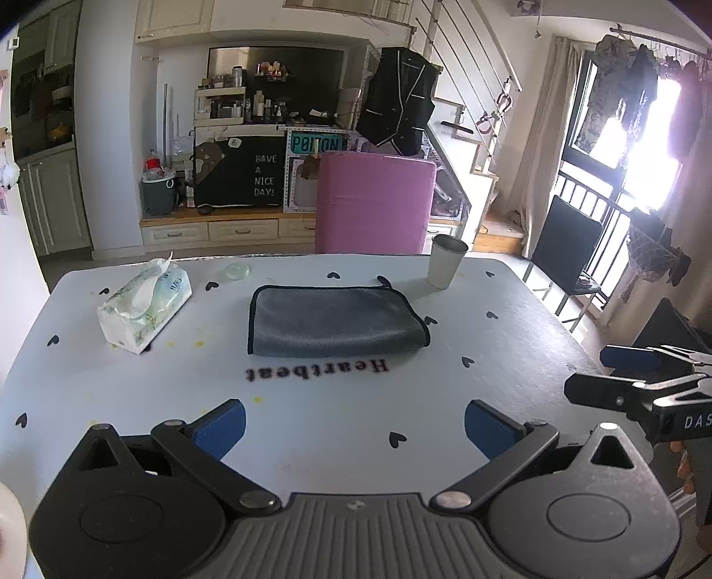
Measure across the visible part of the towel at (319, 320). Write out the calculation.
True size ≈ 30.1 cm
Endpoints: (249, 326), (417, 314)
Apparent size = √((417 − 249)² + (326 − 314)²) = 168 px
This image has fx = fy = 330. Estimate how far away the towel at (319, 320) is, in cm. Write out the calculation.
Depth = focal length × true size ÷ apparent size = 330 × 30.1 ÷ 168 = 59.1 cm
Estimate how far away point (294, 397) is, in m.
0.461
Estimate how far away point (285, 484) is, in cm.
35.9
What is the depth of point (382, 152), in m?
1.961
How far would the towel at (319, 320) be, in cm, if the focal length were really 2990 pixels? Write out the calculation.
Depth = focal length × true size ÷ apparent size = 2990 × 30.1 ÷ 168 = 535.7 cm
